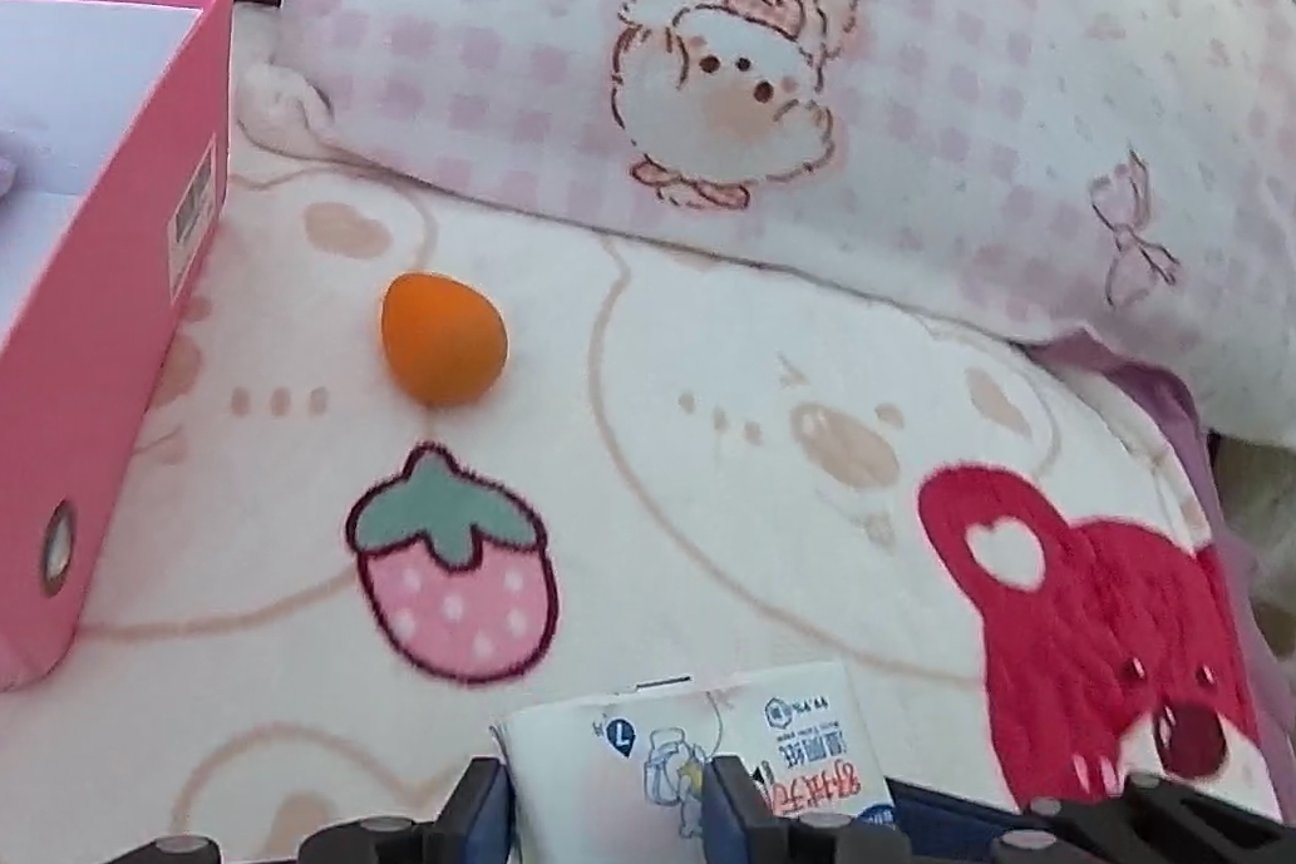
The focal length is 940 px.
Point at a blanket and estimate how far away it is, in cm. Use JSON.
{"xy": [717, 567], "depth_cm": 31.4}
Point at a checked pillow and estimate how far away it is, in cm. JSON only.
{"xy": [842, 16], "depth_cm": 33.9}
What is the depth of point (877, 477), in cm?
35.8
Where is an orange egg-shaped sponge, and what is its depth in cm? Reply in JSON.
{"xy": [444, 340], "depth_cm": 29.6}
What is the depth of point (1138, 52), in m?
0.35
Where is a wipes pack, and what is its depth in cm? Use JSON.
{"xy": [580, 794], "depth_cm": 15.4}
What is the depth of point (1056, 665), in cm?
33.1
